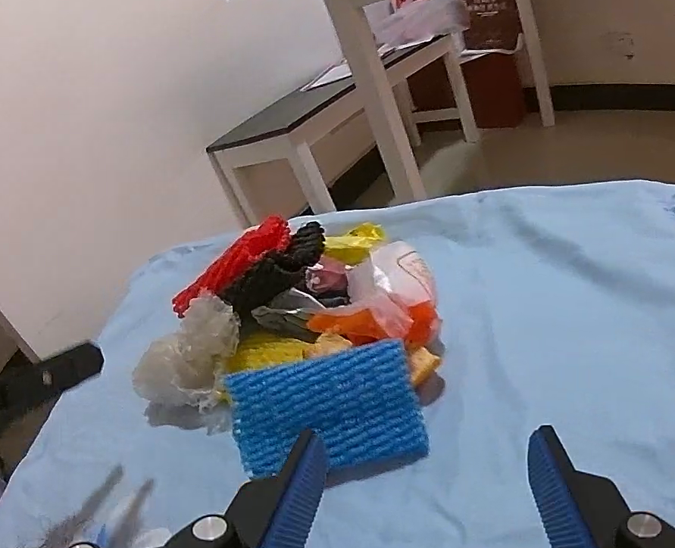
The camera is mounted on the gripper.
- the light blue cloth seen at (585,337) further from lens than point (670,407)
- Yes
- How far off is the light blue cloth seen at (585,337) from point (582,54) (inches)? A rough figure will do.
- 67 in
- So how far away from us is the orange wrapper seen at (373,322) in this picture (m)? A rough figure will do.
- 0.23 m
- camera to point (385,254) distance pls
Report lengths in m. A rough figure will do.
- 0.25 m
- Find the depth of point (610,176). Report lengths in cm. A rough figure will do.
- 116 cm
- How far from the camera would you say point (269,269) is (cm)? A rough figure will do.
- 28 cm
